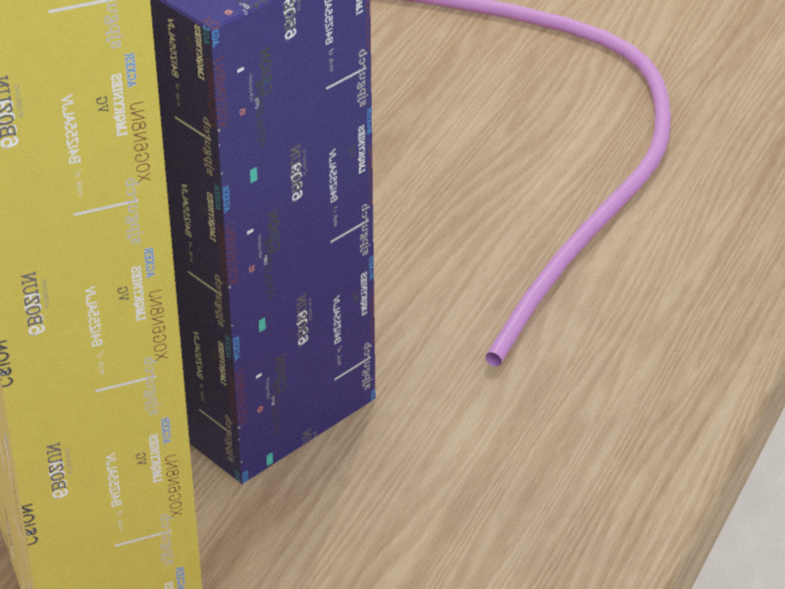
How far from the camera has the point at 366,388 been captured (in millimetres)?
809

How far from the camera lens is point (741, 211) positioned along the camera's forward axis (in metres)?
0.908

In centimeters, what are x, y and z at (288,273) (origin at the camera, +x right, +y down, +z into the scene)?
(-3.6, -0.7, 74.2)

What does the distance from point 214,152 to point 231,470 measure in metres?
0.144

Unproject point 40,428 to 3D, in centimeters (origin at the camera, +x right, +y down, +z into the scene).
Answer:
(-10.6, 4.0, 64.7)

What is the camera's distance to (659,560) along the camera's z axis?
75.2 cm

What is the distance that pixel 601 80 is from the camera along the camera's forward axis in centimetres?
98.5

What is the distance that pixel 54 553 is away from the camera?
68.1 cm

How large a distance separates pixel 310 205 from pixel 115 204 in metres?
0.136

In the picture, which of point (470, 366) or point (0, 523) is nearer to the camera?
point (0, 523)

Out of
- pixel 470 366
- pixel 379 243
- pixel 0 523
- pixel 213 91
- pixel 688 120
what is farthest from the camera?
pixel 688 120

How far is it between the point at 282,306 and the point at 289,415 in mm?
52

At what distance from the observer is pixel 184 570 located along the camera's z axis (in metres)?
0.707

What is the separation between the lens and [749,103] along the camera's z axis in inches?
38.20

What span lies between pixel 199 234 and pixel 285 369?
7.1 centimetres

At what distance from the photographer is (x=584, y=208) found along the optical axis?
35.82 inches

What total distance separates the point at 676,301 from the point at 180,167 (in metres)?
0.243

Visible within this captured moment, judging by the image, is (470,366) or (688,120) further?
(688,120)

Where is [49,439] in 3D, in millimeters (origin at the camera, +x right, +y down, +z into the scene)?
(-104, 44, 651)

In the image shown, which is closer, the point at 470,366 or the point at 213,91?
the point at 213,91

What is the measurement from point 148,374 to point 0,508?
0.407 feet

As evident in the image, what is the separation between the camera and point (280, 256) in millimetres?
734

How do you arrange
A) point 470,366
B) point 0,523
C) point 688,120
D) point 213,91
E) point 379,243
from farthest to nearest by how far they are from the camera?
1. point 688,120
2. point 379,243
3. point 470,366
4. point 0,523
5. point 213,91
